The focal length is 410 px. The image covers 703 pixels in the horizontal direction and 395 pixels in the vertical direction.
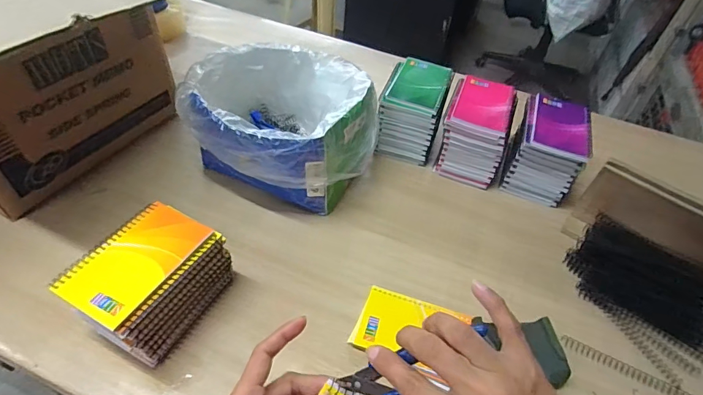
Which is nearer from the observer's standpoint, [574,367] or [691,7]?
[574,367]

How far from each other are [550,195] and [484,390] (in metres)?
0.480

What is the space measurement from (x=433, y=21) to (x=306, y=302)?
247.4 cm

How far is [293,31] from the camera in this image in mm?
1029

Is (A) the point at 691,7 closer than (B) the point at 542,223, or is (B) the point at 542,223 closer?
(B) the point at 542,223

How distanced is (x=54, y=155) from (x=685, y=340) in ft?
2.805

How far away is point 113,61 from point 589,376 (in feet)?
2.406

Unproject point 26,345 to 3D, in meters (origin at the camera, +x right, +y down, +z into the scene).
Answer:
(-0.349, 0.159, 0.449)

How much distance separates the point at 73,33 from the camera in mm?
513

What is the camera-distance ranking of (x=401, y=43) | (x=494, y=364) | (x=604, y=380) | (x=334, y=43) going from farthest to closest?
1. (x=401, y=43)
2. (x=334, y=43)
3. (x=604, y=380)
4. (x=494, y=364)

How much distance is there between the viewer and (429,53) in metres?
2.676

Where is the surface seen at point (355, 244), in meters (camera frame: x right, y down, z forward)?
(0.007, 0.066, 0.579)

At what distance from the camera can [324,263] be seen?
55.5 centimetres

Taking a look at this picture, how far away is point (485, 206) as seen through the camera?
25.36 inches

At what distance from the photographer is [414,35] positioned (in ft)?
8.725

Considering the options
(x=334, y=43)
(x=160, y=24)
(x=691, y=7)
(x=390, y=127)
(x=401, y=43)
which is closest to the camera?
(x=390, y=127)

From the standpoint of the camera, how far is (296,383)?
0.343m

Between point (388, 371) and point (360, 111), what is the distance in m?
0.369

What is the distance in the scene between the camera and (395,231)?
592mm

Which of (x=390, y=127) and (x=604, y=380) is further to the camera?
(x=390, y=127)

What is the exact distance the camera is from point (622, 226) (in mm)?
578

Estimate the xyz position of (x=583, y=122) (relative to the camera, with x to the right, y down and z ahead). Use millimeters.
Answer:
(358, -117, 626)

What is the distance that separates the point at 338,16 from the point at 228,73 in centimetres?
214.4
